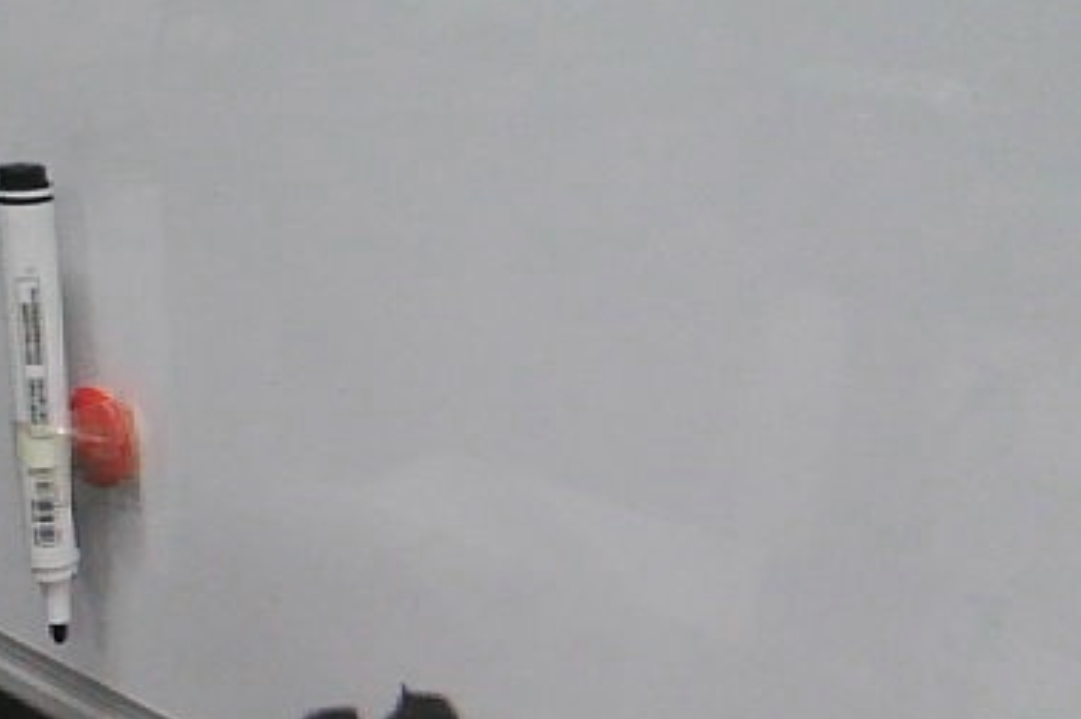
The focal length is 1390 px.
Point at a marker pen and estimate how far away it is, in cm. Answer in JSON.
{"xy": [21, 186], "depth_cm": 35.6}
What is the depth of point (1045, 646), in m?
0.245
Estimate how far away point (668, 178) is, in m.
0.268
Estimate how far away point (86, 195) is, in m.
0.375
